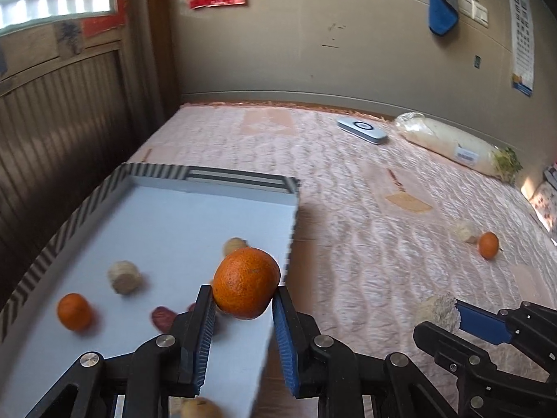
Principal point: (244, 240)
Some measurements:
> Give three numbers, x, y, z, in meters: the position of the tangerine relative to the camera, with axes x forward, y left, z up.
(0.104, -0.002, -0.020)
